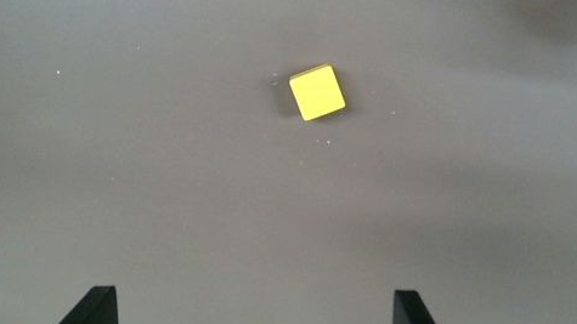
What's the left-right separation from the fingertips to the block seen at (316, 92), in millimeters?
43 mm to the right
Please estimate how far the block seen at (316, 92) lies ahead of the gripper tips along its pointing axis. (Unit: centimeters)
37.2 cm
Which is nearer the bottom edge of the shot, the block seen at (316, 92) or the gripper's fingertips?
the gripper's fingertips
